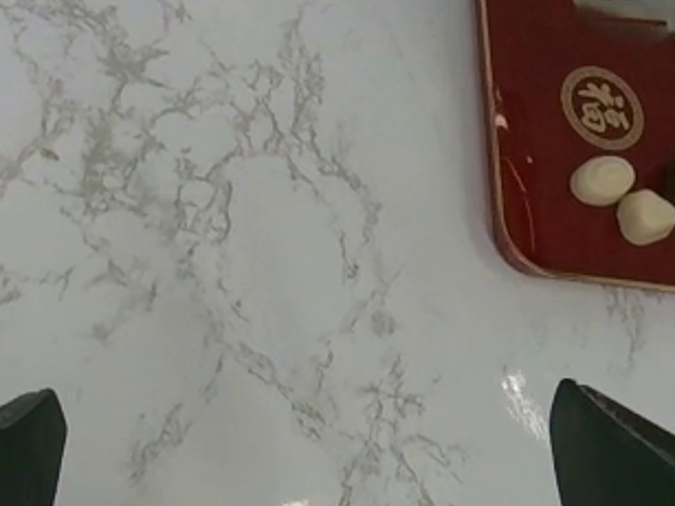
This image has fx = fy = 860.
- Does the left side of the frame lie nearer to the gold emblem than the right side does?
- No
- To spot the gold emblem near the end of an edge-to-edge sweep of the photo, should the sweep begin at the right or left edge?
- Left
